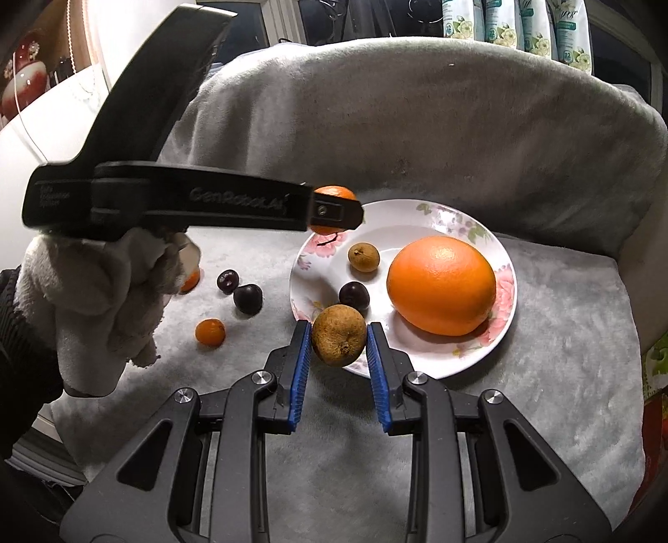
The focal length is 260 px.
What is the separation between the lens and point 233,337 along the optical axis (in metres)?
0.204

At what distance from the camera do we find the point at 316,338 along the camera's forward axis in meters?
0.115

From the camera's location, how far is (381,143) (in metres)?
0.227

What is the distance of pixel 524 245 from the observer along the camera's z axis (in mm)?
215

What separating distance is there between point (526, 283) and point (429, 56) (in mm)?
213

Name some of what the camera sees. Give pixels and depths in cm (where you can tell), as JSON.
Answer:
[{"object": "small brown fruit", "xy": [364, 257], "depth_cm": 21.3}, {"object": "mandarin", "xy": [334, 193]}, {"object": "grey blanket", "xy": [543, 418]}, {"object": "cherry", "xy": [354, 295], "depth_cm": 18.9}, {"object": "small orange fruit", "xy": [210, 332], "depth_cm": 19.3}, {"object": "brown kiwi-like fruit", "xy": [339, 341], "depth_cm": 11.0}]

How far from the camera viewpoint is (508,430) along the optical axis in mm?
51

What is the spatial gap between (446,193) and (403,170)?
5.0cm

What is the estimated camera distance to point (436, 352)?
0.491 ft

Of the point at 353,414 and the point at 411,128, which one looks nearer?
the point at 353,414

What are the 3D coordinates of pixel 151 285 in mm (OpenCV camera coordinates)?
(-88, 10, 100)

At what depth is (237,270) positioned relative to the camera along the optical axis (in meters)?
0.263

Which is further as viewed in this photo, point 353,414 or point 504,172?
point 504,172

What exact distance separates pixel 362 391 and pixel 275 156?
0.255m

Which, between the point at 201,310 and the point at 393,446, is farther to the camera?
the point at 201,310

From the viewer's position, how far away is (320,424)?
143 mm

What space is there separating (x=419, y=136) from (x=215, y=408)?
0.246 m

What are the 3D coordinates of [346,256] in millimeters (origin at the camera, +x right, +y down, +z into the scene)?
(9, -7, 232)
